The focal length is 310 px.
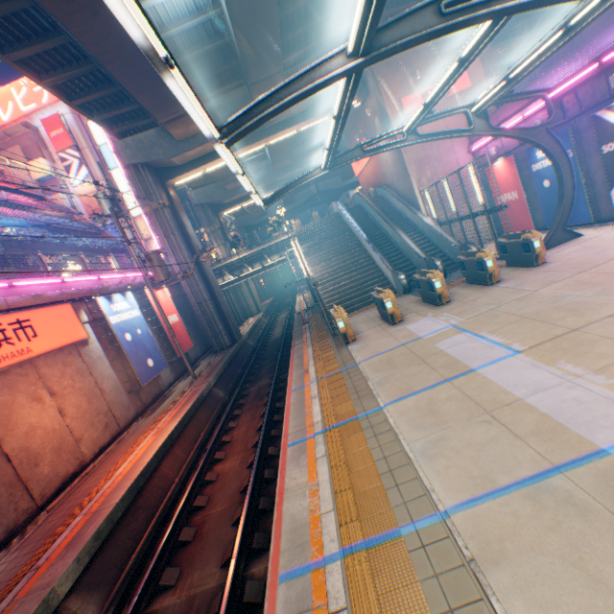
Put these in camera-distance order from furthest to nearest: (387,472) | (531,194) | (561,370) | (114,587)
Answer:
(531,194) > (114,587) > (561,370) > (387,472)

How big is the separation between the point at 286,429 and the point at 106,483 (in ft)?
19.0

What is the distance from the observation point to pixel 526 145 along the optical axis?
51.9 ft

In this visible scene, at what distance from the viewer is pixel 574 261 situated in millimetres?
10820

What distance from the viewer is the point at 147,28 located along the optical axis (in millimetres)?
3066

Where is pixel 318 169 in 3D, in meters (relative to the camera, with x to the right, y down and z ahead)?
(0.46, -5.75, 12.82)

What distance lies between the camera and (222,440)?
36.7ft

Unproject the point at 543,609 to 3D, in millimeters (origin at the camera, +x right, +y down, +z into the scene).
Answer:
(2120, 2713, 2752)

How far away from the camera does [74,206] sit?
40.2 metres

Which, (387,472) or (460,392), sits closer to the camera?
(387,472)

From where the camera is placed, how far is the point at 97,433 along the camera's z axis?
1128 cm

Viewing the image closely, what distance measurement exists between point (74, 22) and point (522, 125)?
19362 millimetres

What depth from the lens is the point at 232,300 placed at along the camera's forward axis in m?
33.8

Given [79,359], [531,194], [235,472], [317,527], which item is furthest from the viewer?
[531,194]

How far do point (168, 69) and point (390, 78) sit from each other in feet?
67.3

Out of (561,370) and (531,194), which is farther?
(531,194)

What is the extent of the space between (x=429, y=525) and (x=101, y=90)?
21.5m

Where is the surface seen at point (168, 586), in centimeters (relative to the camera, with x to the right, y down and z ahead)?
(-279, 563, 618)

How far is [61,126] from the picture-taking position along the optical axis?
3969cm

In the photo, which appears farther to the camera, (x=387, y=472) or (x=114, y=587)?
(x=114, y=587)

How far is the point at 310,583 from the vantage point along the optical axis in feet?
12.6

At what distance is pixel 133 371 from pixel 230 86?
17.4 metres

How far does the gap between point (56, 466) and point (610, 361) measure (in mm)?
14173
